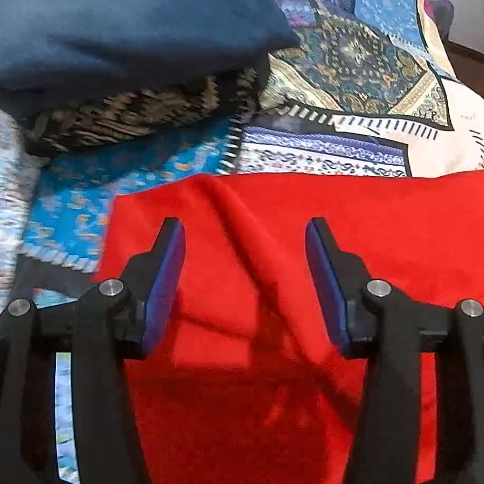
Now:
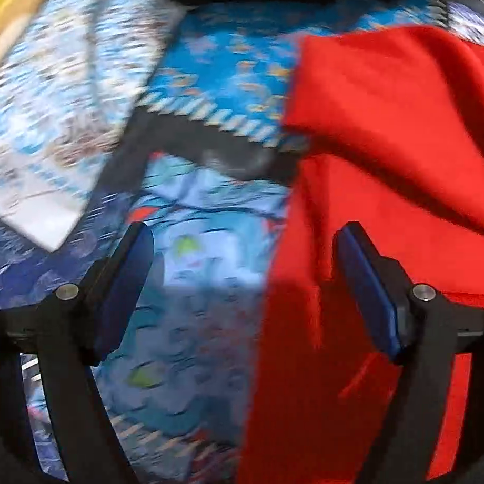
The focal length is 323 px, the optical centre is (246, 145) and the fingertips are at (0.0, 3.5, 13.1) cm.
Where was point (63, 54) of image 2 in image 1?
out of view
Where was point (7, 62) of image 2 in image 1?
out of view
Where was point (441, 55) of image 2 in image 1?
[214, 197]
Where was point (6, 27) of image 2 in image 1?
out of view
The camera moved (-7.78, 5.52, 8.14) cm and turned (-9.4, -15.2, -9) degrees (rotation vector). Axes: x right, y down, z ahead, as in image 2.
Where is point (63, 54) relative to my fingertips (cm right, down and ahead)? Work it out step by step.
In image 1: out of view, so can't triangulate
Depth: about 18.3 cm
Right of the camera: about -12.1 cm
Down from the camera: about -6.0 cm
From the fingertips = (right, down, depth) - fingertips = (-12.1, -6.0, 18.3) - (0.0, 3.5, 13.1) = (-12.1, -9.5, 5.2) cm
Would closing now pinch that exact spot? no
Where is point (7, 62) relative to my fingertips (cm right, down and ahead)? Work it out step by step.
In image 1: out of view, so can't triangulate
Depth: about 17.1 cm
Right of the camera: about -16.3 cm
Down from the camera: about -5.7 cm
From the fingertips = (right, down, depth) - fingertips = (-16.3, -5.7, 17.1) - (0.0, 3.5, 13.1) = (-16.3, -9.2, 4.0) cm
Would closing now pinch that exact spot? no
